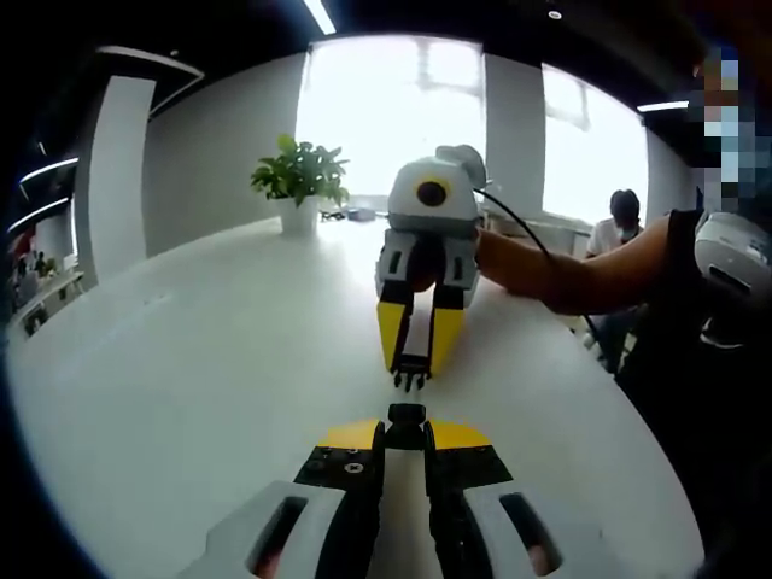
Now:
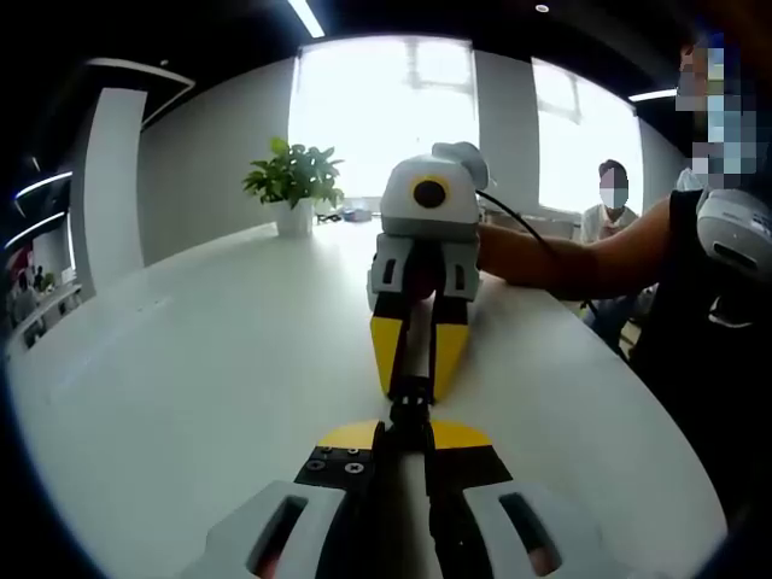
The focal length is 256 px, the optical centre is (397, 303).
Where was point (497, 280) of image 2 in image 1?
[496, 287]
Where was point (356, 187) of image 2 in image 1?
[360, 186]
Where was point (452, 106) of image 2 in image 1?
[461, 109]
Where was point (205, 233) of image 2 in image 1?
[209, 226]
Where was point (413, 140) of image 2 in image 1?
[419, 140]
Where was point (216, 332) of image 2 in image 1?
[221, 327]
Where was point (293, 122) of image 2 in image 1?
[301, 119]
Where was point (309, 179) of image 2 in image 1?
[315, 177]
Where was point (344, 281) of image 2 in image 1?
[347, 282]
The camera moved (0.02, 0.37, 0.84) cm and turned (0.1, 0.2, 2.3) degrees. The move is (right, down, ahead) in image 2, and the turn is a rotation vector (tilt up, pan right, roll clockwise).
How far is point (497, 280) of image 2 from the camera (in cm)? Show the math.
Same point in image 1: (496, 287)
Lens distortion: small
Without the rotation = (496, 287) rotated by (-0.1, -0.2, -2.3) degrees = (494, 284)
Parallax in y = 284 − 280 = 4 px, too small to triangulate
Estimated depth ≈ 35.7 cm
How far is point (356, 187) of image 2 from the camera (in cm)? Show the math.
Same point in image 1: (360, 186)
Lens distortion: too large to triangulate
Estimated depth ≈ 213.0 cm
